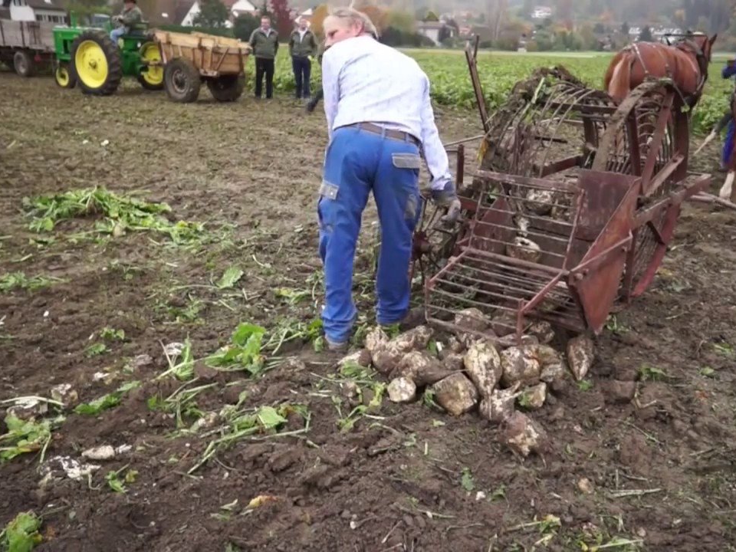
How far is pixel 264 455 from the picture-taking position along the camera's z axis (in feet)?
9.62

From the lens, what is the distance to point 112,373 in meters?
3.69

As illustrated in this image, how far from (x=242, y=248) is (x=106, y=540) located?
324cm

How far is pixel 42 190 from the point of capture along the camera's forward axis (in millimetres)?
6777

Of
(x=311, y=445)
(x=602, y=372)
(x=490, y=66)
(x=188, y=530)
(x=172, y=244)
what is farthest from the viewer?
(x=490, y=66)

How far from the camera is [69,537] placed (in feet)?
8.33

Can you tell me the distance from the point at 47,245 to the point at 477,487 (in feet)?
13.8

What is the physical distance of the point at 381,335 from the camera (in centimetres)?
367

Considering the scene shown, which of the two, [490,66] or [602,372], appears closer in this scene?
[602,372]

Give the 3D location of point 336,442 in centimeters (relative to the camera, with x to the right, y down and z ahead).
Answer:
(-14, 76, 304)

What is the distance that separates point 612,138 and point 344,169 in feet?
4.82

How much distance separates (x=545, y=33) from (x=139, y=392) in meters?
15.3

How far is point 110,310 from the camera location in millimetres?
4401

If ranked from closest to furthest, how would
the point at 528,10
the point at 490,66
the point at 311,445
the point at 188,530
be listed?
1. the point at 188,530
2. the point at 311,445
3. the point at 528,10
4. the point at 490,66

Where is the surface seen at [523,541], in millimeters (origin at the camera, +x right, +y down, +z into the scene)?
(594, 1016, 2531)

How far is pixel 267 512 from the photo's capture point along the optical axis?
2625 millimetres

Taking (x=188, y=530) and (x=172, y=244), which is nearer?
(x=188, y=530)

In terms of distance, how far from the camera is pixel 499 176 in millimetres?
3817

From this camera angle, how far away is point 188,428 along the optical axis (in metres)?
3.20

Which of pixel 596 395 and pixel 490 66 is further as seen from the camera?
pixel 490 66

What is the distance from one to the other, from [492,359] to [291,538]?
132 centimetres

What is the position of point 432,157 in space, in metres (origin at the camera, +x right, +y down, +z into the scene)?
(0.38, -0.69, 3.87)

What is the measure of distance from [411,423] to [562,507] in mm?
796
